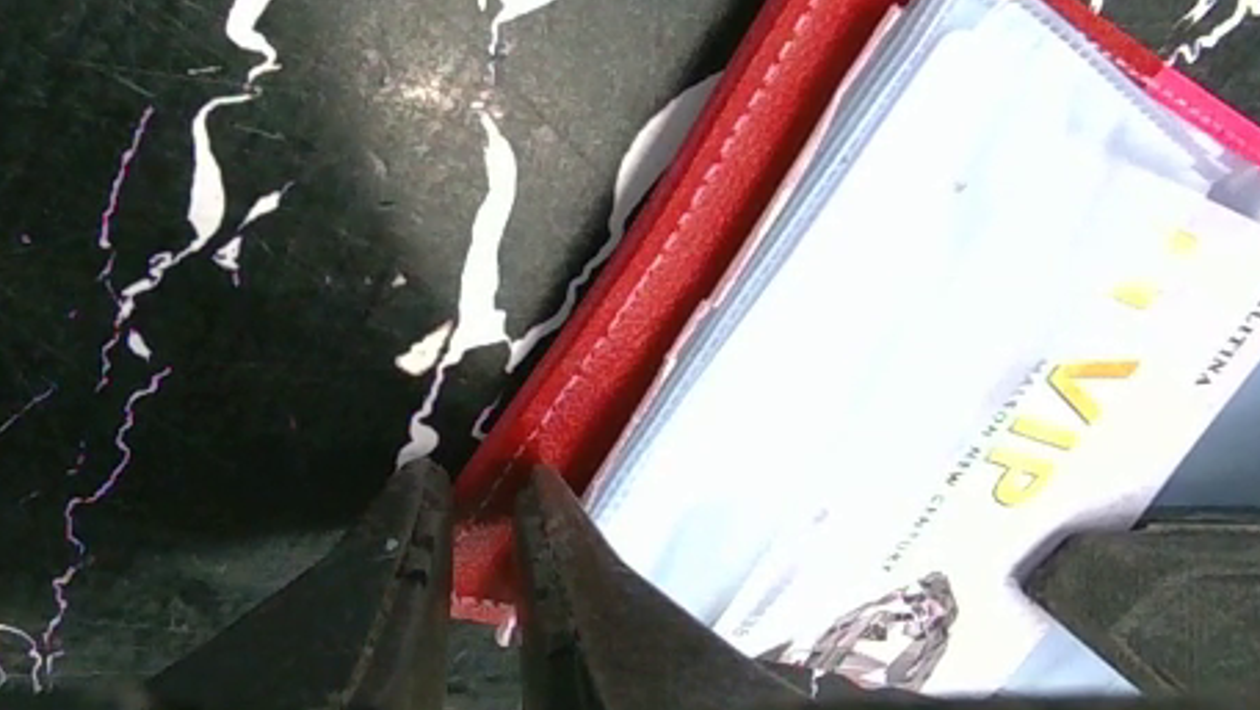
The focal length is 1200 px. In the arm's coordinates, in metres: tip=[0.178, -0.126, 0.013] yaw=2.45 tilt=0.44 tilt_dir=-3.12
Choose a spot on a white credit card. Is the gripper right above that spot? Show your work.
White credit card: at (976, 462)
Spot straight below the gripper: (475, 473)
Gap right in the picture ≈ 0.068 m
Gap up in the picture ≈ -0.007 m
Picture right, in the arm's axes = (cos(yaw), sin(yaw)) = (cos(2.45), sin(2.45)) = (-0.770, 0.638)
Picture up, in the arm's axes = (-sin(yaw), cos(yaw)) = (-0.638, -0.770)
Move = gap right * picture right + gap up * picture up = 0.068 * (-0.770, 0.638) + (-0.007) * (-0.638, -0.770) = (-0.048, 0.049) m
Goal = tip + move = (0.178, -0.126) + (-0.048, 0.049) = (0.130, -0.077) m
Distance to move = sqrt((-0.048)^2 + 0.049^2) = 0.069 m
Lined up (within 0.02 m)? 0.069 >= 0.02, so no
